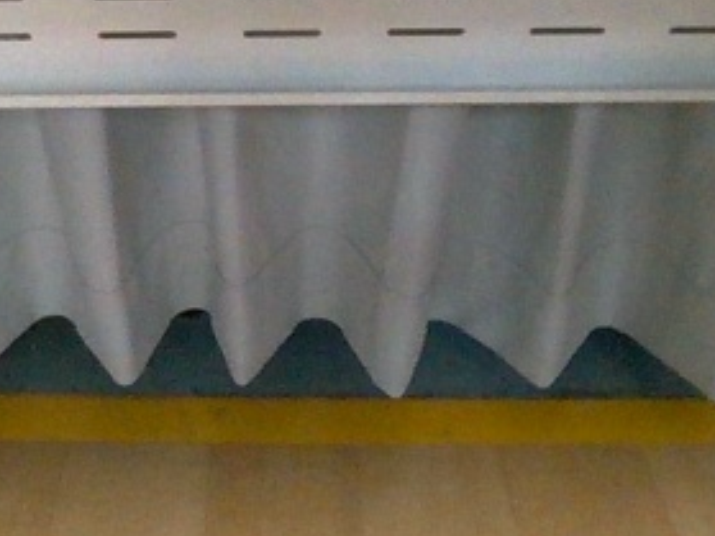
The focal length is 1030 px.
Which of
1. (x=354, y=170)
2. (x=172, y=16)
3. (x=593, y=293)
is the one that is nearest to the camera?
(x=172, y=16)

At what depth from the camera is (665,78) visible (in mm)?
678

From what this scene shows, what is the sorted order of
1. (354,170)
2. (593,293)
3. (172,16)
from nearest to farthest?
(172,16), (354,170), (593,293)

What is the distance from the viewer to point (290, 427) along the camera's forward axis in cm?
87.3

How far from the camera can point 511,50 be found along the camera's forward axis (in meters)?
0.648

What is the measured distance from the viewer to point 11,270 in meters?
0.811

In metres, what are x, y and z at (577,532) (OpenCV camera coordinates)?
(0.163, 0.196, 0.821)

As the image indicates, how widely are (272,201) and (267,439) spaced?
0.729ft

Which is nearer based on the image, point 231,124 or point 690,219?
point 231,124

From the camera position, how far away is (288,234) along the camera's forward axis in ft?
2.543

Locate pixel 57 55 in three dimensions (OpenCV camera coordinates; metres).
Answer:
(-0.187, -0.132, 0.614)

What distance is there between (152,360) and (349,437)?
181 mm

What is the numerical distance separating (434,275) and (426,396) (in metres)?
0.147

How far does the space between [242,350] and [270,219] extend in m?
0.121

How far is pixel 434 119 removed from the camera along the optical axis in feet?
2.281

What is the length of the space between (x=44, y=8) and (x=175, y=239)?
242mm

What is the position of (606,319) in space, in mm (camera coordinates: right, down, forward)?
(204, 40, 888)

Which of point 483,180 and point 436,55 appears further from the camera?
point 483,180

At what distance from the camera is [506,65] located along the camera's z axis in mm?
658

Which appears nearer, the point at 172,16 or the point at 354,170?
the point at 172,16

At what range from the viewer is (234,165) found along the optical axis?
699 mm

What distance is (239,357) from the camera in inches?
32.51

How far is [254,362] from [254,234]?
5.09 inches
